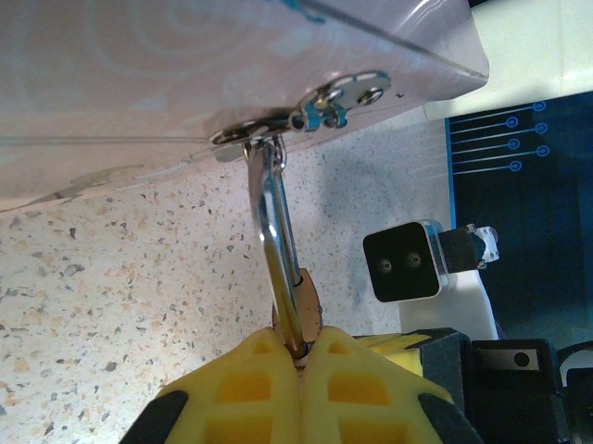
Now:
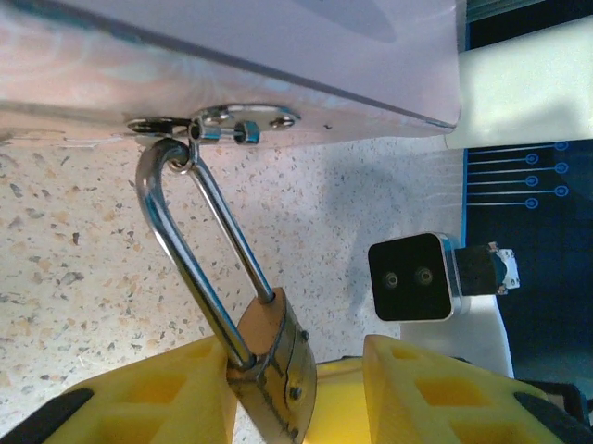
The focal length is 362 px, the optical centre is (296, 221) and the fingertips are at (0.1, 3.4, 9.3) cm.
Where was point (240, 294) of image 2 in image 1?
[234, 275]
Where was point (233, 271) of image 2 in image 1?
[225, 253]
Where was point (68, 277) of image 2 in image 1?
[70, 269]
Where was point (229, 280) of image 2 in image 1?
[222, 262]
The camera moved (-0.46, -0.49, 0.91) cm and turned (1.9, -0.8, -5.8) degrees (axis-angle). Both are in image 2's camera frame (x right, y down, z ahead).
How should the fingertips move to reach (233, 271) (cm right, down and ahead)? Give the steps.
Same point in image 1: (225, 253)
Lens distortion: small
Without the rotation = (225, 253) rotated by (-1.9, 0.8, 5.8) degrees = (227, 258)
Shift in y = 258 - 271 = -13 px
Pixels from centre = 258 - 221 = 37 px
Depth = (focal length × move down - pixels from centre × move ahead) / shift = (362 × (-0.49) - 37 × 0.91) / (-13) = (-177.38 - 33.67) / (-13) = -211.05 / (-13) = 16.2 cm
Right of the camera = (x - centre x) × depth / focal length = (233 - 296) × 16.2 / 362 = -2.8 cm
Down from the camera = (y - centre y) × depth / focal length = (271 - 221) × 16.2 / 362 = 2.2 cm
Offset = (right, down, depth) - fingertips = (-2.8, 2.2, 16.2) - (0.1, 3.4, 9.3) = (-2.9, -1.2, 6.9) cm
Between the fingers? no
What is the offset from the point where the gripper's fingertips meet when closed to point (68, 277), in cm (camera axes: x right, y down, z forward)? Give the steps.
Same point in image 1: (70, 269)
Lens distortion: small
Without the rotation = (70, 269) rotated by (-1.9, 0.8, 5.8) degrees = (72, 258)
Shift in y = 258 - 277 = -19 px
Pixels from centre = 258 - 221 = 37 px
Depth = (focal length × move down - pixels from centre × move ahead) / shift = (362 × (-0.49) - 37 × 0.91) / (-19) = (-177.38 - 33.67) / (-19) = -211.05 / (-19) = 11.1 cm
Right of the camera = (x - centre x) × depth / focal length = (68 - 296) × 11.1 / 362 = -7.0 cm
Down from the camera = (y - centre y) × depth / focal length = (277 - 221) × 11.1 / 362 = 1.7 cm
Offset = (right, down, depth) - fingertips = (-7.0, 1.7, 11.1) - (0.1, 3.4, 9.3) = (-7.1, -1.7, 1.8) cm
Between the fingers? no
